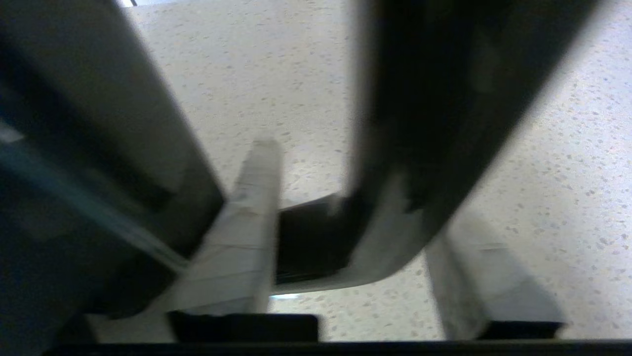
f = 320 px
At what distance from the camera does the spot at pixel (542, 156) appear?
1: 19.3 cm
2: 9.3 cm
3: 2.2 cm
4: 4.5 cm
1
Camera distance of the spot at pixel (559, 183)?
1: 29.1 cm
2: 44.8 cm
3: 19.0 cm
3
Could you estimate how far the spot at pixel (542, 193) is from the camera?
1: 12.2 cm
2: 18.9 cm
2
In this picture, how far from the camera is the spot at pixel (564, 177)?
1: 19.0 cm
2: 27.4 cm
1
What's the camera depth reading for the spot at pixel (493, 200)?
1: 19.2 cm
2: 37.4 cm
1
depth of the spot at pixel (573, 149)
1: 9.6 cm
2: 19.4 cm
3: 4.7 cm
2
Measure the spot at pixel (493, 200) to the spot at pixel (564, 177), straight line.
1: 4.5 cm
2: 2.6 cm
1
